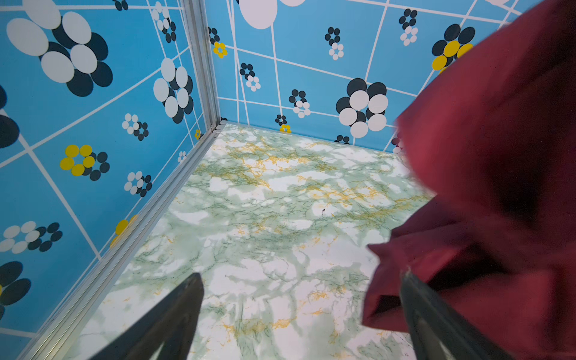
Along the optical axis, what's the offset from the spot at [116, 309] to the spot at [106, 133] in centimeters?
Answer:
4.9 centimetres
Along the optical axis, what's the offset from the spot at [105, 215] to the spot at [157, 112] in centimeters?
Answer:
7.6 centimetres
Along the optical axis, what's the offset from the spot at [243, 282] to the spot at [417, 49] in centimeters?
Answer:
16.9 centimetres
